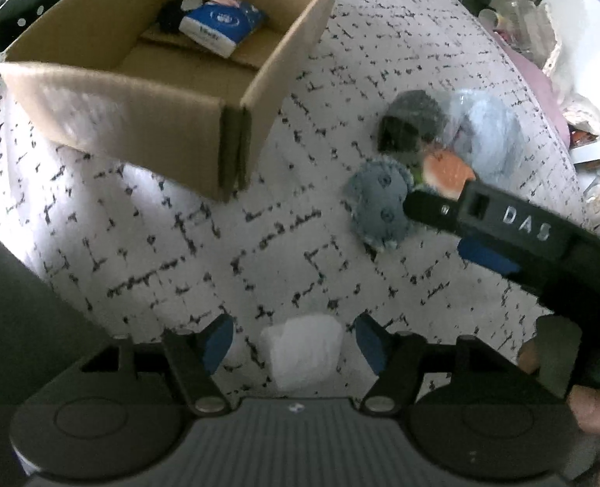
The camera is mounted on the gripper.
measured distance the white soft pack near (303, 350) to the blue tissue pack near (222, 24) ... 24.7 centimetres
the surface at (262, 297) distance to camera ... 17.6 centimetres
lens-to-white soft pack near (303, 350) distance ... 17.4 centimetres
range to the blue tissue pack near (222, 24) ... 17.2 centimetres
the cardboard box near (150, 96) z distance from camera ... 8.5 centimetres
